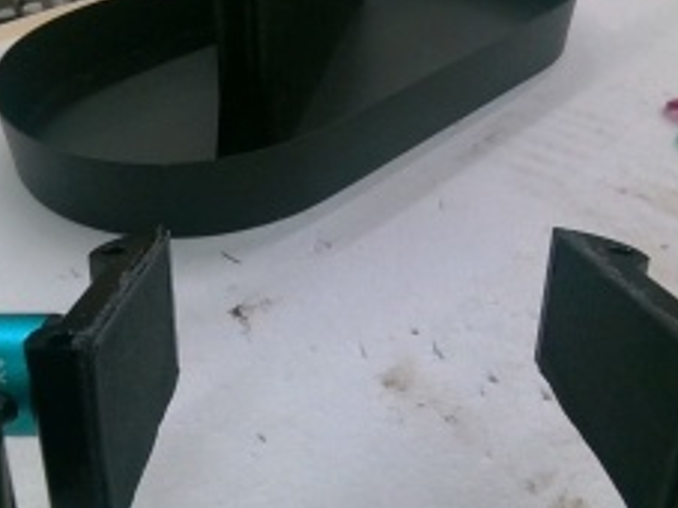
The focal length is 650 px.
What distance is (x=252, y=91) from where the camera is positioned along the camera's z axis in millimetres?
217

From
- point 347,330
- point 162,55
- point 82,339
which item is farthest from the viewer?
point 162,55

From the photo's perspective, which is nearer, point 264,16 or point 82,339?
point 82,339

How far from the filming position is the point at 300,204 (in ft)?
0.746

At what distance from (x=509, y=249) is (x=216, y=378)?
0.105m

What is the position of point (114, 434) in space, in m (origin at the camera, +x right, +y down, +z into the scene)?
(-0.028, 0.022, 0.078)

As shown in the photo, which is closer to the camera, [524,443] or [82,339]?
[82,339]

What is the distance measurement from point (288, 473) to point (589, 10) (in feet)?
1.075

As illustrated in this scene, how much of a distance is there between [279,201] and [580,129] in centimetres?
13.6

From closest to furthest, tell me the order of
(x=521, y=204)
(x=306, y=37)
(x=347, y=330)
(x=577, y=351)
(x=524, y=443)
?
(x=577, y=351), (x=524, y=443), (x=347, y=330), (x=521, y=204), (x=306, y=37)

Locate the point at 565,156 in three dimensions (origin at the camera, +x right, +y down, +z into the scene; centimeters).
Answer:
(8.8, -3.8, 26.0)

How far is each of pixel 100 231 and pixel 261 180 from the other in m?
0.060

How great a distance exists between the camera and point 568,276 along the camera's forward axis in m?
0.105

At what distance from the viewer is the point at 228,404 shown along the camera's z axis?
0.169m

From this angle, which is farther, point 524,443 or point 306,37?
point 306,37

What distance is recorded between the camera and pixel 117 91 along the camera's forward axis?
11.75 inches

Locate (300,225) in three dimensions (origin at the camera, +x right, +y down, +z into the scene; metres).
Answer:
(-0.014, -0.010, 0.225)

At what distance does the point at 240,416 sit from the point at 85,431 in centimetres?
9.5

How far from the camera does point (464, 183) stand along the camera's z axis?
0.245m

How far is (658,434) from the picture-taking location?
0.080 meters

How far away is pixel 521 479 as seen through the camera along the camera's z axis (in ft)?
0.506

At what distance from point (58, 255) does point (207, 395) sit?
0.265 feet

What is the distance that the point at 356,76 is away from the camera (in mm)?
310
